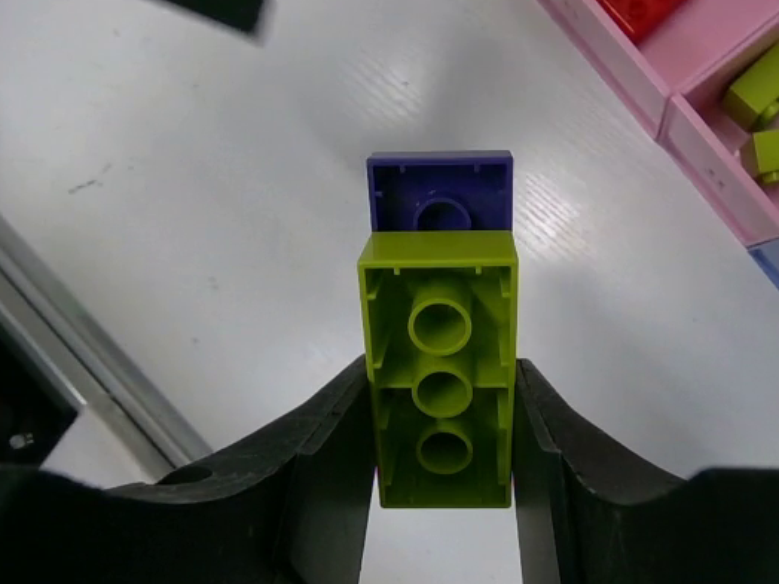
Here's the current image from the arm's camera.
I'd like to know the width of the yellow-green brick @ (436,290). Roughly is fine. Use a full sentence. For the yellow-green brick @ (436,290), the width is 31 millimeters.
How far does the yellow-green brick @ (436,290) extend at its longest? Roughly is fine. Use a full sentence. The longest visible dimension of the yellow-green brick @ (436,290) is 64 millimeters.
